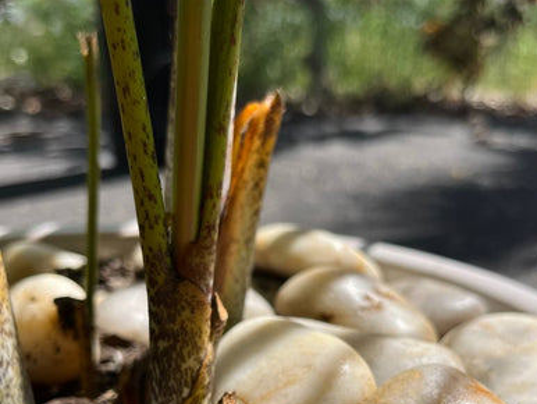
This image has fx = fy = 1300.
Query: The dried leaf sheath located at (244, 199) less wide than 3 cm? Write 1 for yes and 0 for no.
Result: 1
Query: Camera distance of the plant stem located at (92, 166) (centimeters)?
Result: Somewhere near 46.7 cm.
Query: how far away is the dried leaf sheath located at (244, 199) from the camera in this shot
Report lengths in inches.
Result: Roughly 19.4 in.
